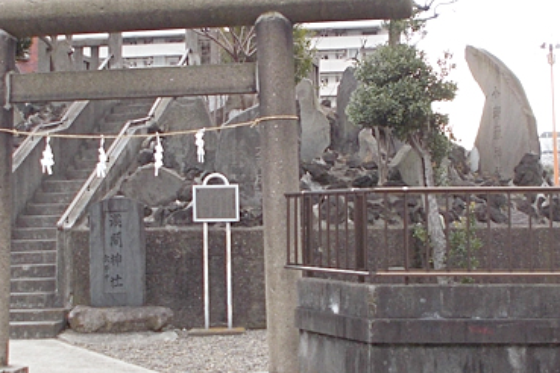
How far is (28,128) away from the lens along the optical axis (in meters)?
20.1

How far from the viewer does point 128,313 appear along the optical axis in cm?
1367

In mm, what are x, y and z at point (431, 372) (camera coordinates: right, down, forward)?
(1169, 1432, 6589)

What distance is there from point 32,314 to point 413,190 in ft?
28.9

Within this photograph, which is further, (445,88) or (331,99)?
(331,99)

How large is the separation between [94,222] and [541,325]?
9.11 metres

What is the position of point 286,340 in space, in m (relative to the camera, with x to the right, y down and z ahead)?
(0.06, 1.45, 8.02)

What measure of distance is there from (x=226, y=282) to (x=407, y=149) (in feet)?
15.9

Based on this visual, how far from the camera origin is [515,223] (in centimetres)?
1529

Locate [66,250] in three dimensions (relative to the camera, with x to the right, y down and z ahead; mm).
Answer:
(-3649, 1100, 14330)

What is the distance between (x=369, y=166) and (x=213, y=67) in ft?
31.9

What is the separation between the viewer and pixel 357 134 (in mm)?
19341

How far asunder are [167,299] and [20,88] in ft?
21.5

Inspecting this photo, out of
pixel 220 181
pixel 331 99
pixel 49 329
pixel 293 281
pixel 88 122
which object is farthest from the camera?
pixel 331 99

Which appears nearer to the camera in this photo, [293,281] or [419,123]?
[293,281]

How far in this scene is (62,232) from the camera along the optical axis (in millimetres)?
14481

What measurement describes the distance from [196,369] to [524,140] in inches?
367

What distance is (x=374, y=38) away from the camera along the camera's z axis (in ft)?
203

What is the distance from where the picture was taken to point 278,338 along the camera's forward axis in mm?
8026

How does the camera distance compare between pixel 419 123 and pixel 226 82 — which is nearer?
pixel 226 82

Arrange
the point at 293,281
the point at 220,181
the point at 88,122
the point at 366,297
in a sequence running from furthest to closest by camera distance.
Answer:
1. the point at 88,122
2. the point at 220,181
3. the point at 293,281
4. the point at 366,297

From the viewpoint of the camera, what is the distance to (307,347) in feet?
24.7

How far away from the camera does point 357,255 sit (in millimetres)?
7067
